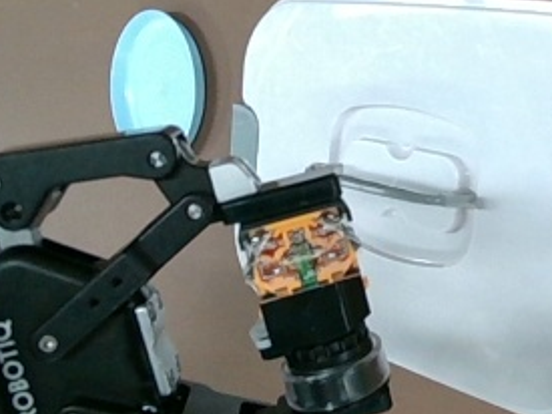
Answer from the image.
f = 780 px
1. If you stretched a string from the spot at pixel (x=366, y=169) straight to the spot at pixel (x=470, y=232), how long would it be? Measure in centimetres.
9.0
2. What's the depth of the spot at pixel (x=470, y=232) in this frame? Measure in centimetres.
45.5
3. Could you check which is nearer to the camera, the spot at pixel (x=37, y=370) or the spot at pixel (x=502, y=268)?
spot at pixel (x=37, y=370)
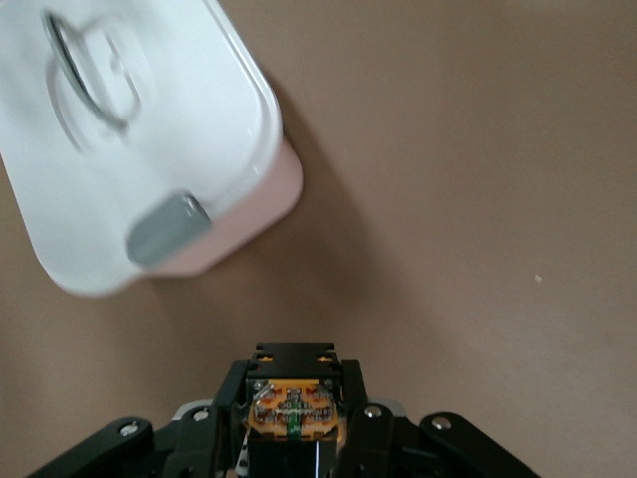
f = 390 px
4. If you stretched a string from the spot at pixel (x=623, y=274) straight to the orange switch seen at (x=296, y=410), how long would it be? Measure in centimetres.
32.8
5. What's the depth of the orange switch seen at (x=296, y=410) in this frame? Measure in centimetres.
13.5
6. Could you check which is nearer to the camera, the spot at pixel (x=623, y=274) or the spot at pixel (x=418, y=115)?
spot at pixel (x=623, y=274)
